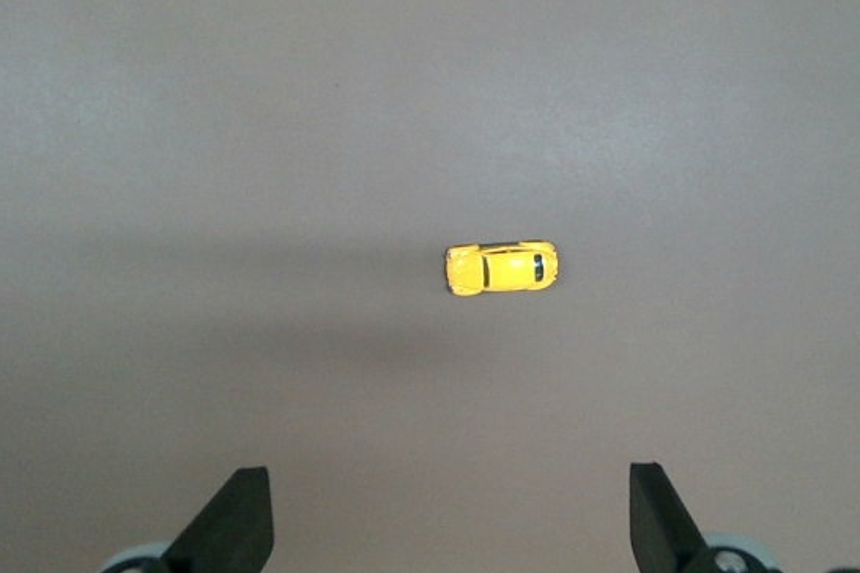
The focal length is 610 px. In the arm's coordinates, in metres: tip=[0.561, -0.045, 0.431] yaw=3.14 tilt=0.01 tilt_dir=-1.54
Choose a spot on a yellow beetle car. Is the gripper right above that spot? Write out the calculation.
Yellow beetle car: pixel (523, 265)
Going straight down, the gripper lands at: (478, 270)
Offset right in the picture ≈ 0.043 m
Offset up in the picture ≈ 0.004 m
Picture right, in the arm's axes = (cos(yaw), sin(yaw)) = (cos(3.14), sin(3.14)) = (-1.000, 0.002)
Picture up, in the arm's axes = (-sin(yaw), cos(yaw)) = (-0.002, -1.000)
Move = offset right × picture right + offset up × picture up = 0.043 × (-1.000, 0.002) + 0.004 × (-0.002, -1.000) = (-0.043, -0.004) m
New position = tip + move = (0.561, -0.045) + (-0.043, -0.004) = (0.518, -0.049) m
Length of the move = √((-0.043)² + (-0.004)²) = 0.043 m
Lined up (within 0.02 m)? 0.043 ≥ 0.02, so no
